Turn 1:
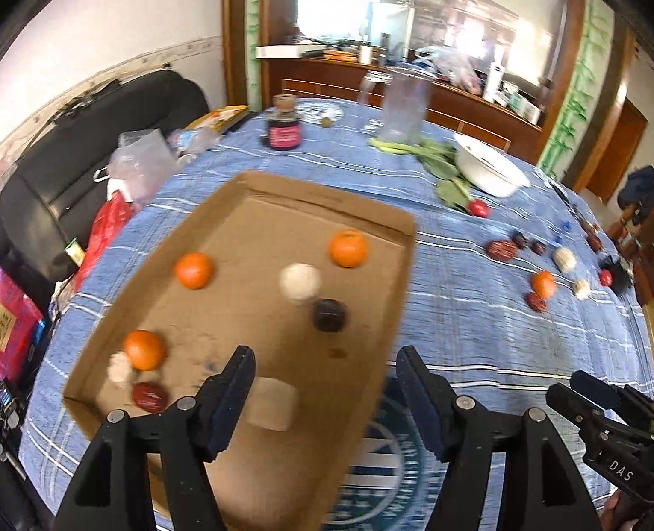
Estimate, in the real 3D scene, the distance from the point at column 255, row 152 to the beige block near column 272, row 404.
~35.6 cm
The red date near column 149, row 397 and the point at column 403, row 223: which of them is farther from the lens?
It would be the point at column 403, row 223.
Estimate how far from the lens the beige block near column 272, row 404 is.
Its depth is about 14.1 cm.
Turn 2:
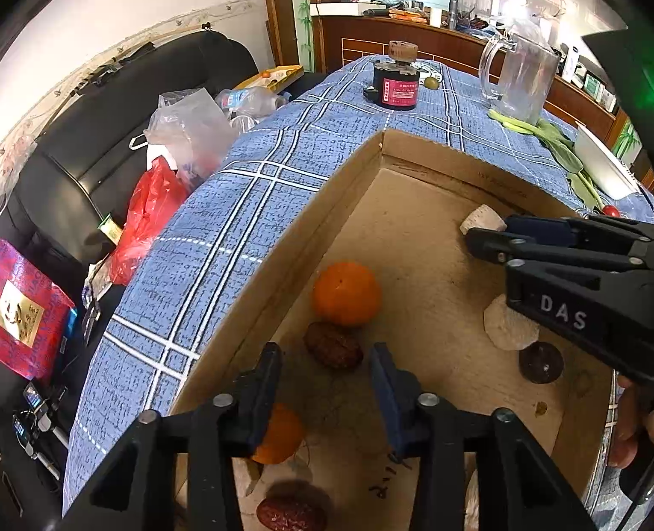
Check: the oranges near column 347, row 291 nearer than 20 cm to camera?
yes
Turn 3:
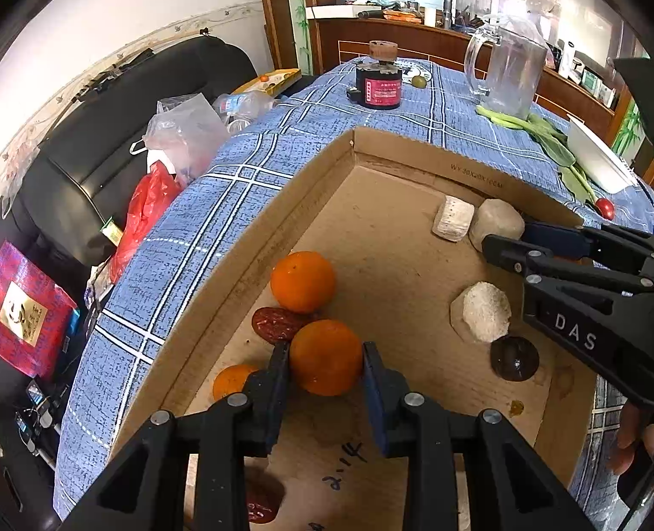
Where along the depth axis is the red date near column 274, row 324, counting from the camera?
It's about 12.8 cm away.
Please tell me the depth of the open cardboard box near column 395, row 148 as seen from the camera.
18.2 cm, roughly.
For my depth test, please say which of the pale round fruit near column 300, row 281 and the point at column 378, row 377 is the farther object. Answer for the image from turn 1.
My answer is the pale round fruit near column 300, row 281.
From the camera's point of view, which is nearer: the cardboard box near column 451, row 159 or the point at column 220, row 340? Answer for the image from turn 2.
The closer one is the point at column 220, row 340.
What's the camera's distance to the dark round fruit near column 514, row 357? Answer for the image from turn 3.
About 10.3 cm.
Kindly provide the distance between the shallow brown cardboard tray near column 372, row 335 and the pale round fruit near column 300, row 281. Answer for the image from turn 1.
Close to 7.1 cm.
